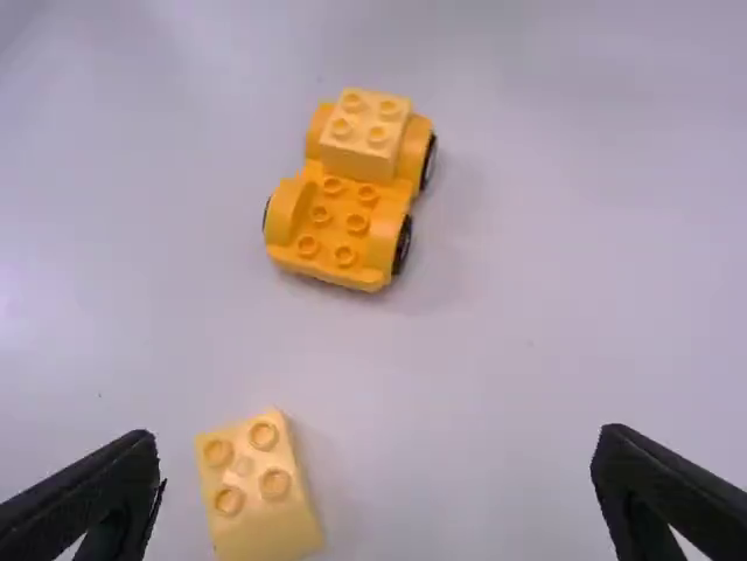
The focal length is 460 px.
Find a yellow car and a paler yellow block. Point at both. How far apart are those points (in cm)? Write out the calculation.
Yellow car: pixel (335, 222), depth: about 19.7 cm
Paler yellow block: pixel (252, 485), depth: about 15.3 cm
Offset in the image plane: about 9.7 cm
Depth offset = 19.7 - 15.3 = 4.4 cm
Straight-line distance = sqrt(offset in the image plane^2 + depth offset^2) = sqrt(9.7^2 + 4.4^2) = 10.7 cm
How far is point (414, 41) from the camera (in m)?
0.278
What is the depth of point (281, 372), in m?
0.190
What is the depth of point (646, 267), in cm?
21.0
